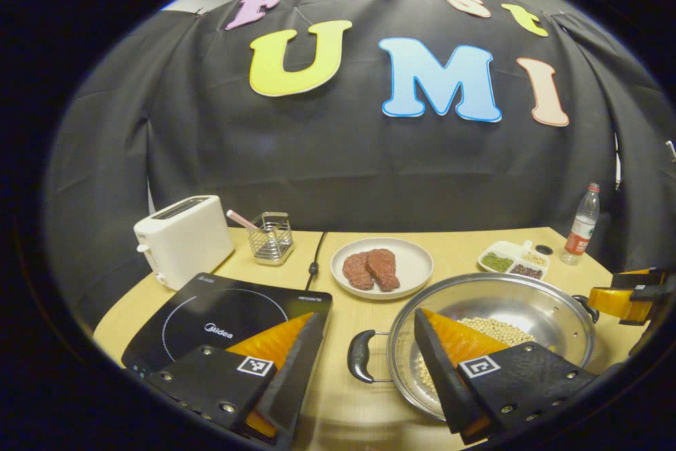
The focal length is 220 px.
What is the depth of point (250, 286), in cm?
31.4
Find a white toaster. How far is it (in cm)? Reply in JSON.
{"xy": [185, 242], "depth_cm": 32.5}
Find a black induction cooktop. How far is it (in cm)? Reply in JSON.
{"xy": [222, 309], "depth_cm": 24.7}
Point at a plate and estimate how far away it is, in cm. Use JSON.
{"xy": [413, 258], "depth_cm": 48.9}
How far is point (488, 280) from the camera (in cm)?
28.9
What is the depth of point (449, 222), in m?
0.694
